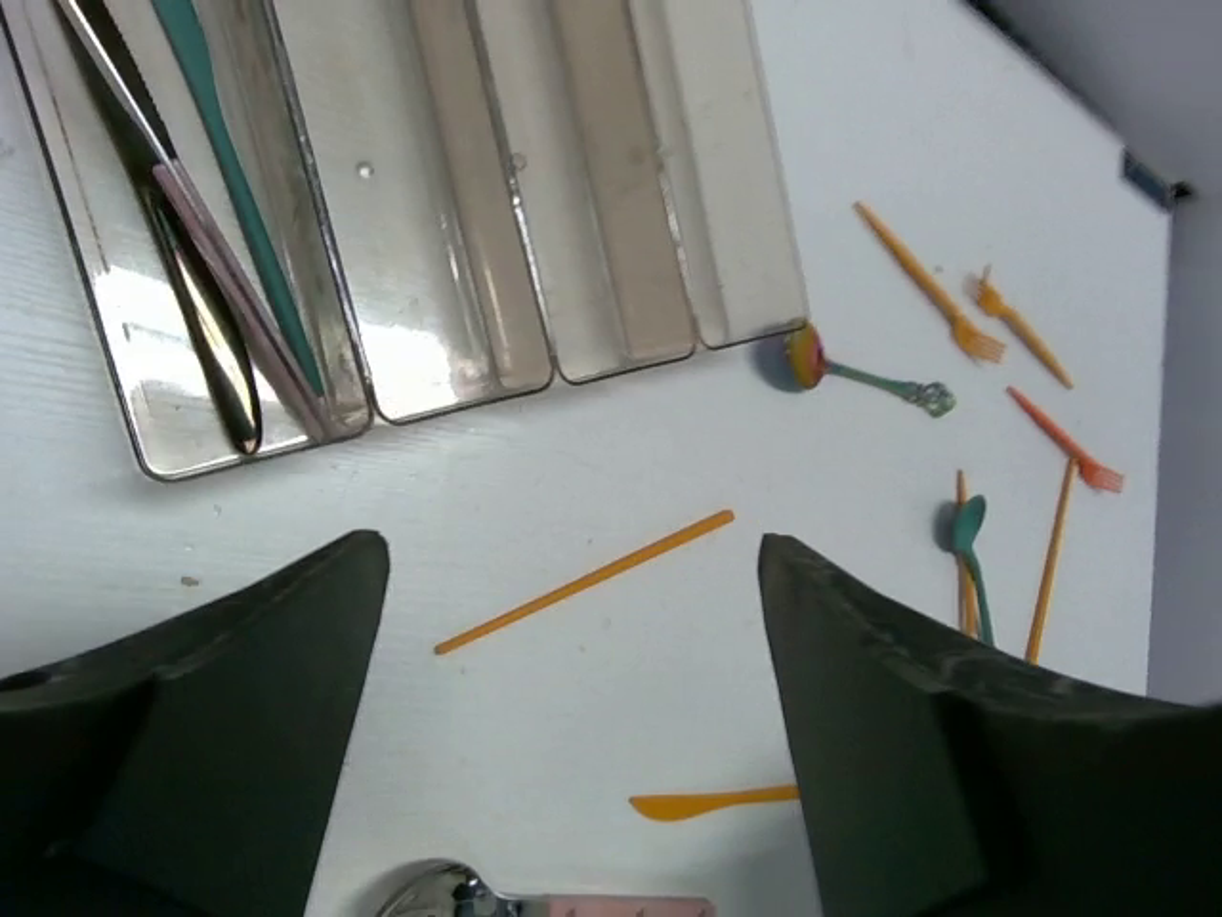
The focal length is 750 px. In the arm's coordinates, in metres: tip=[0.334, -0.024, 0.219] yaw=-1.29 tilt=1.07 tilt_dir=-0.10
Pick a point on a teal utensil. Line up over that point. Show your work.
Teal utensil: at (231, 172)
Going straight down, the gripper lands at: (321, 531)
Error right in the picture ≈ -0.041 m
Error up in the picture ≈ 0.146 m
Picture right, in the arm's axes = (cos(yaw), sin(yaw)) = (cos(-1.29), sin(-1.29)) = (0.277, -0.961)
Picture up, in the arm's axes = (-sin(yaw), cos(yaw)) = (0.961, 0.277)
Move = error right × picture right + error up × picture up = -0.041 × (0.277, -0.961) + 0.146 × (0.961, 0.277) = (0.129, 0.080) m
Goal = tip + move = (0.334, -0.024) + (0.129, 0.080) = (0.463, 0.056) m
Length of the move = √(0.129² + 0.080²) = 0.152 m
Already lined up (within 0.02 m)? 0.152 ≥ 0.02, so no
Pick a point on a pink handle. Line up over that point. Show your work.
Pink handle: at (231, 277)
Going straight down, the gripper lands at: (321, 531)
Error right in the picture ≈ -0.041 m
Error up in the picture ≈ 0.098 m
Picture right, in the arm's axes = (cos(yaw), sin(yaw)) = (cos(-1.29), sin(-1.29)) = (0.277, -0.961)
Picture up, in the arm's axes = (-sin(yaw), cos(yaw)) = (0.961, 0.277)
Move = error right × picture right + error up × picture up = -0.041 × (0.277, -0.961) + 0.098 × (0.961, 0.277) = (0.083, 0.067) m
Goal = tip + move = (0.334, -0.024) + (0.083, 0.067) = (0.417, 0.043) m
Length of the move = √(0.083² + 0.067²) = 0.107 m
Already lined up (within 0.02 m)? 0.107 ≥ 0.02, so no
